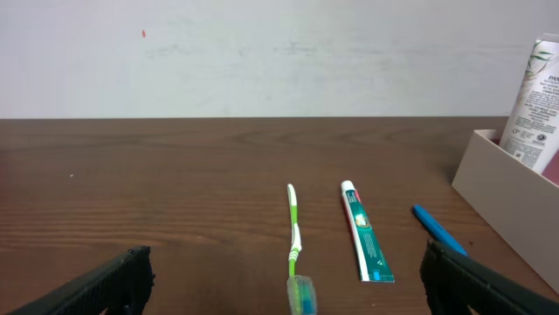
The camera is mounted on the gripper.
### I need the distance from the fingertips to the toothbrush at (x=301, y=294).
About 7.1 in straight-line.

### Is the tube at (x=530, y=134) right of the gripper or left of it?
I'm going with right.

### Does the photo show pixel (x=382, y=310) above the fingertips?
No.

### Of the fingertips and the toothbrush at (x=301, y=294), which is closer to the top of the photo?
The fingertips are closer to the top edge than the toothbrush at (x=301, y=294).

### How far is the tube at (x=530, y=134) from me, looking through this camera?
Its depth is about 12.6 in.

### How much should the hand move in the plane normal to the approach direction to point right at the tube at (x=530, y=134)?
Go 11.2 in right and 1.7 in down.

